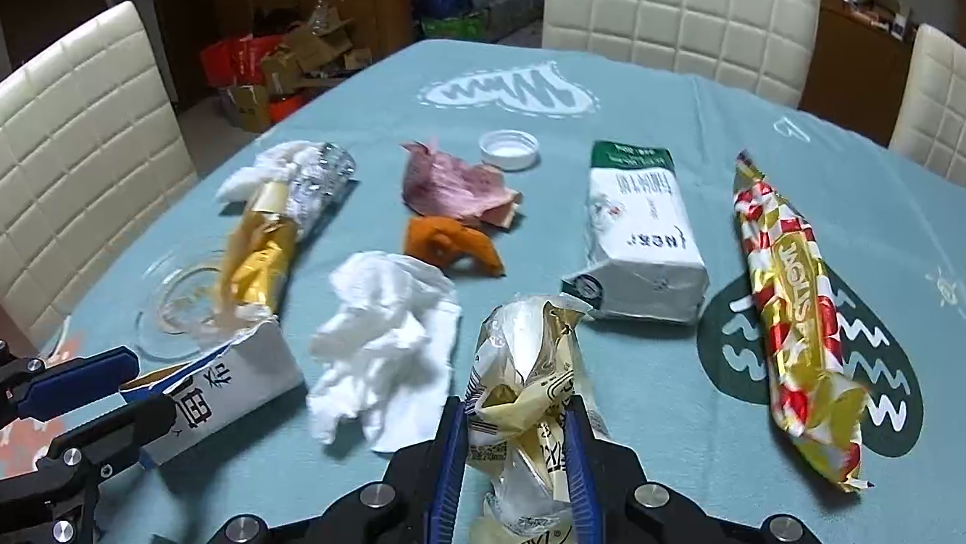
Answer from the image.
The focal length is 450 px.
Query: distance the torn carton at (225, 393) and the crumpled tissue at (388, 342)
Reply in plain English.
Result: The actual distance between the torn carton and the crumpled tissue is close to 6.9 cm.
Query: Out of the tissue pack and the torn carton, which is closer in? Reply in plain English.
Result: Depth-wise, of the tissue pack and the torn carton, the nearer is the torn carton.
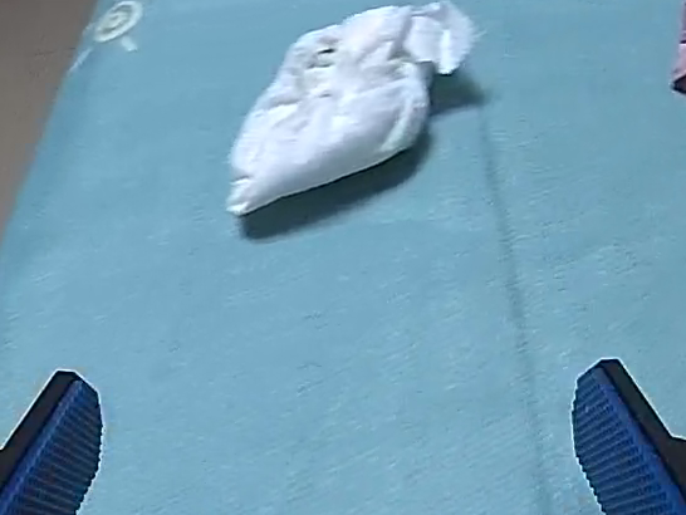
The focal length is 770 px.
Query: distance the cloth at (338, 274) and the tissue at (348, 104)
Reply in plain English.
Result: The actual distance between the cloth and the tissue is close to 4.6 cm.
